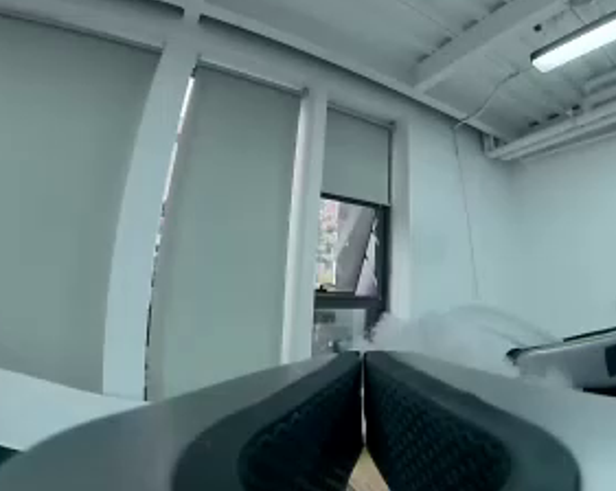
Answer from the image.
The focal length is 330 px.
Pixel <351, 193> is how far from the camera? Around 234.3 cm
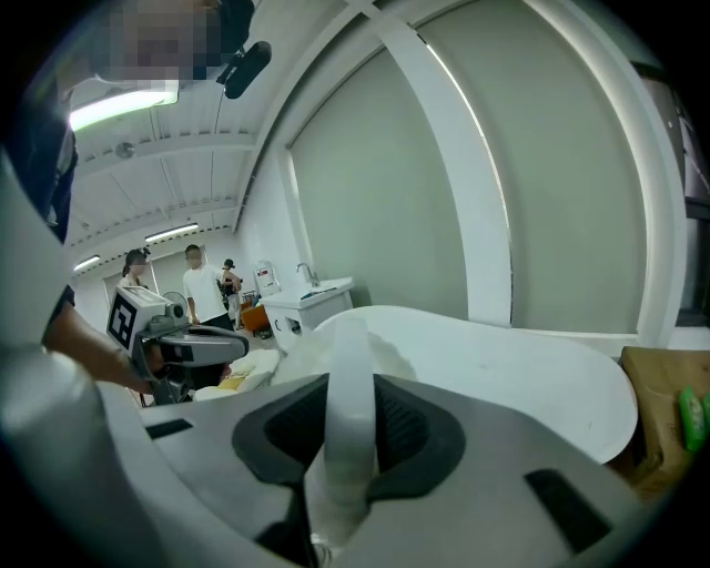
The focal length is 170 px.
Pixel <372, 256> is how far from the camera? Around 124.3 cm
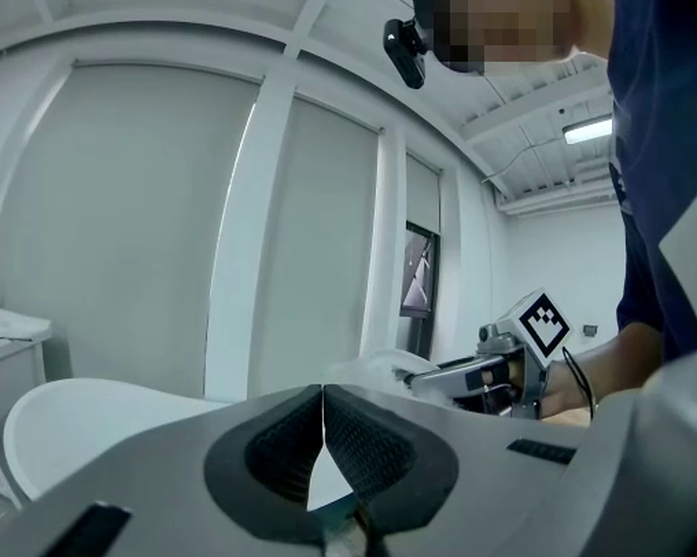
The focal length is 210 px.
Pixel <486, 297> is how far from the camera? Around 203.1 cm
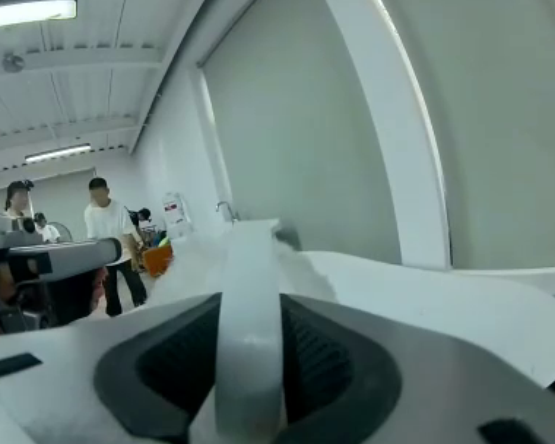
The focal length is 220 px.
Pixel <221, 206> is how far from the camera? Around 181.8 cm
